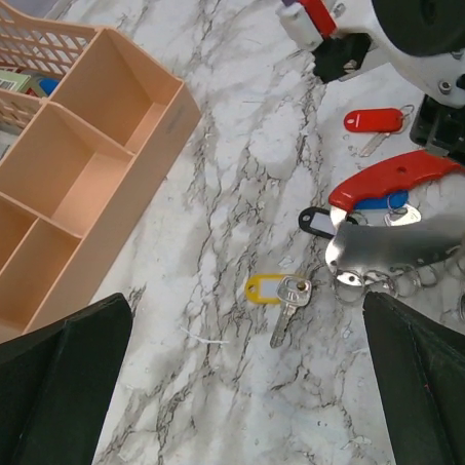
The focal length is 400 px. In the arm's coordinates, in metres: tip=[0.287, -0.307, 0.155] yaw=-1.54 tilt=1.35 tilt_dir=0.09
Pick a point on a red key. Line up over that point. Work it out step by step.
Red key: at (374, 120)
Going straight down, the gripper lands at: (305, 370)
Offset right in the image ≈ 0.070 m
Offset up in the image ≈ 0.196 m
Image right, in the arm's axes = (cos(yaw), sin(yaw)) = (cos(-1.54), sin(-1.54)) = (0.031, -1.000)
Image up, in the arm's axes = (-sin(yaw), cos(yaw)) = (1.000, 0.031)
Move = offset right · image right + offset up · image up = 0.070 · (0.031, -1.000) + 0.196 · (1.000, 0.031) = (0.198, -0.064) m
Goal = tip + move = (0.287, -0.307) + (0.198, -0.064) = (0.485, -0.371) m
Length of the move = √(0.198² + (-0.064)²) = 0.208 m
Already lined up (within 0.02 m)? 0.208 ≥ 0.02, so no
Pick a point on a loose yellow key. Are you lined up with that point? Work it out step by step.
Loose yellow key: at (280, 295)
Going straight down, the gripper lands at: (305, 370)
Offset right in the image ≈ -0.015 m
Offset up in the image ≈ 0.054 m
Image right, in the arm's axes = (cos(yaw), sin(yaw)) = (cos(-1.54), sin(-1.54)) = (0.031, -1.000)
Image up, in the arm's axes = (-sin(yaw), cos(yaw)) = (1.000, 0.031)
Move = offset right · image right + offset up · image up = -0.015 · (0.031, -1.000) + 0.054 · (1.000, 0.031) = (0.054, 0.017) m
Goal = tip + move = (0.287, -0.307) + (0.054, 0.017) = (0.341, -0.290) m
Length of the move = √(0.054² + 0.017²) = 0.057 m
Lined up (within 0.02 m)? 0.057 ≥ 0.02, so no
